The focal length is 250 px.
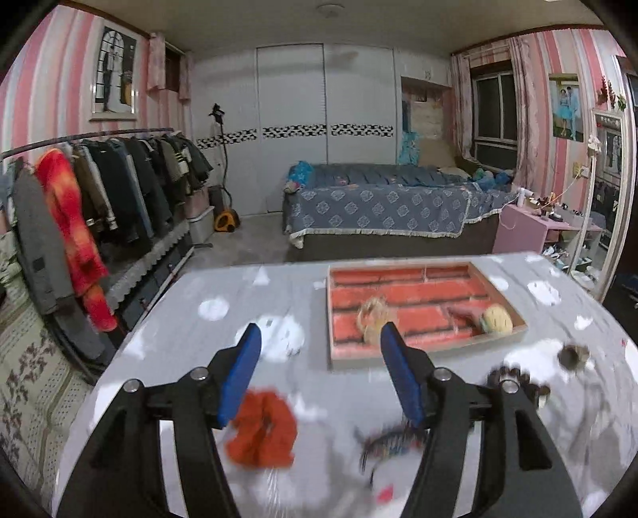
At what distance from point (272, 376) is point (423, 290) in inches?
12.93

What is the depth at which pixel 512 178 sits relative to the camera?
2038 millimetres

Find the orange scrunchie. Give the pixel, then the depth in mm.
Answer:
(263, 430), 204 mm

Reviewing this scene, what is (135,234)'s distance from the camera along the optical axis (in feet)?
4.223

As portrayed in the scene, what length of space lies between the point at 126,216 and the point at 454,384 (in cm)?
167.1

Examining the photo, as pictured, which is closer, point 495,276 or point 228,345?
point 228,345

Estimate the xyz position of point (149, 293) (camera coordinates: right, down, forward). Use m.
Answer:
(-1.311, 0.246, 1.551)

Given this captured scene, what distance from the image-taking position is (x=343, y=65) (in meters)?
2.594

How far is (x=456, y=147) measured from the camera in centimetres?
299.9

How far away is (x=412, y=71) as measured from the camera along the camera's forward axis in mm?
2619

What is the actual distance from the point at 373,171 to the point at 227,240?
2.090 metres

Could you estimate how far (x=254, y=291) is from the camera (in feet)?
1.565

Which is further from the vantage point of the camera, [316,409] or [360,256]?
[360,256]

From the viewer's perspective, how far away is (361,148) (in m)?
3.201

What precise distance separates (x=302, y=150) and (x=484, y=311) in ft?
10.862

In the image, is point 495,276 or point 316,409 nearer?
point 316,409

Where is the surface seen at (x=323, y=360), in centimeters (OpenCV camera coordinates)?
(0.6, 13.8, 32.4)

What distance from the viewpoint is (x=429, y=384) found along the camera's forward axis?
2.80 inches
